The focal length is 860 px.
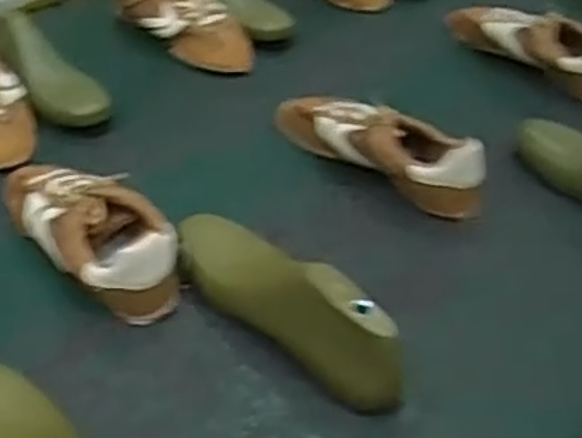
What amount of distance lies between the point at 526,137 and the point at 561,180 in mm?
59

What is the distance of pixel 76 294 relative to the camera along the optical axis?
2.361ft

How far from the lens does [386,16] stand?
45.16 inches

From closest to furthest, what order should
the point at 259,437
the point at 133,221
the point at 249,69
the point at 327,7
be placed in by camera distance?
the point at 259,437, the point at 133,221, the point at 249,69, the point at 327,7

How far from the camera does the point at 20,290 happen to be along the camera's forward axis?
2.347 ft

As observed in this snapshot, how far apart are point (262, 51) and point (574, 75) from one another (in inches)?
14.34

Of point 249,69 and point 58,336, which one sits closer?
point 58,336

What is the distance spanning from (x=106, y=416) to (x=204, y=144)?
333 mm

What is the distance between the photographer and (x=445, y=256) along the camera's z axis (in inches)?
29.49

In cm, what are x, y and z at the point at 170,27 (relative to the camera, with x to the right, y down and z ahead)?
(-14.6, -23.2, 102.6)

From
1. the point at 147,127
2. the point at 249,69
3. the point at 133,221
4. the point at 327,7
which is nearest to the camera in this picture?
the point at 133,221

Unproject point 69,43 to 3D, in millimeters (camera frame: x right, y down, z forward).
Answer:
(-277, -220, 1050)

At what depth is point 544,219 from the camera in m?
0.88

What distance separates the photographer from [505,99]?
3.331 feet

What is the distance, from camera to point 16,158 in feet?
2.80

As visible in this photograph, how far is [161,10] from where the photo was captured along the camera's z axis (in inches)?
40.68

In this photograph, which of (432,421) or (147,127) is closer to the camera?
(432,421)

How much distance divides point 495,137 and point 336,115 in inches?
8.37

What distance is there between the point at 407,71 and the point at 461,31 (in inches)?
3.48

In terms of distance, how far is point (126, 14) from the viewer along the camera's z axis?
1.06m

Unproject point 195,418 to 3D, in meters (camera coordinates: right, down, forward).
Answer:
(-0.072, 0.149, 0.650)

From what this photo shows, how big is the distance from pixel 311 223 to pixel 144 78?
0.32 meters

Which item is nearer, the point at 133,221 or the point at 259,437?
the point at 259,437
